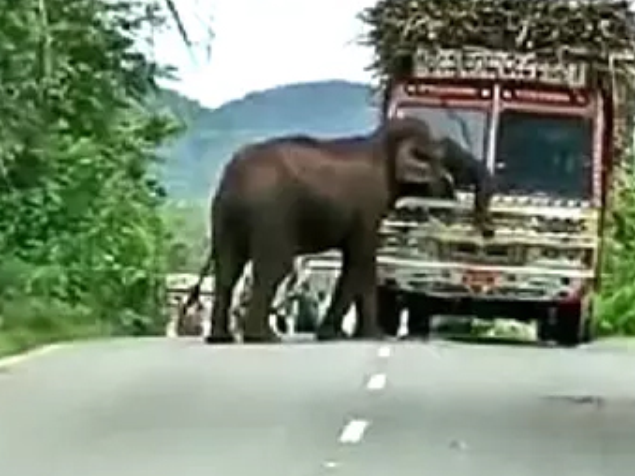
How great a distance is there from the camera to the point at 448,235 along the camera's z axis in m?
37.9

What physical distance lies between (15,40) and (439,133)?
557 cm

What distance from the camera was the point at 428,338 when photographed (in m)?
40.8

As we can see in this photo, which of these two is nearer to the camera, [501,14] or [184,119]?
[501,14]

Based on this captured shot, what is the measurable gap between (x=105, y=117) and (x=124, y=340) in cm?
392

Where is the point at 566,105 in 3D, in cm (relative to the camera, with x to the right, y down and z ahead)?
(285, -151, 3779)

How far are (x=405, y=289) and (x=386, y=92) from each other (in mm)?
2428

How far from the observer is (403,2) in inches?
1547

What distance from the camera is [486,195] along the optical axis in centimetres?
3696

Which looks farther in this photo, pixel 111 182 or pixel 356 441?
pixel 111 182

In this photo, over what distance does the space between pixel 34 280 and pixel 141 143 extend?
6020mm

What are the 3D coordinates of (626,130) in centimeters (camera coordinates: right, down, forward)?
(377, -131, 4022)

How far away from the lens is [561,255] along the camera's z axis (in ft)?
124

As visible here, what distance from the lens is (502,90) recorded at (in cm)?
3794

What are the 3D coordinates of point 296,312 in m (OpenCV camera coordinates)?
(-0.27, 0.98, 43.61)

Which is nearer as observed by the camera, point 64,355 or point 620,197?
point 64,355

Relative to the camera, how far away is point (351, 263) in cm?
3726

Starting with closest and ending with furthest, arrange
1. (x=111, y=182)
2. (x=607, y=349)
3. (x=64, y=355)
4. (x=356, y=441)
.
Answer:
1. (x=356, y=441)
2. (x=64, y=355)
3. (x=607, y=349)
4. (x=111, y=182)

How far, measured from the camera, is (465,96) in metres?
38.3

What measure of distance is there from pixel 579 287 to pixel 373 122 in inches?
158

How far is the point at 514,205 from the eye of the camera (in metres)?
37.6

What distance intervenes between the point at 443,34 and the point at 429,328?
5656 mm

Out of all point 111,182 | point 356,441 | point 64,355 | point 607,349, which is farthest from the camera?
point 111,182
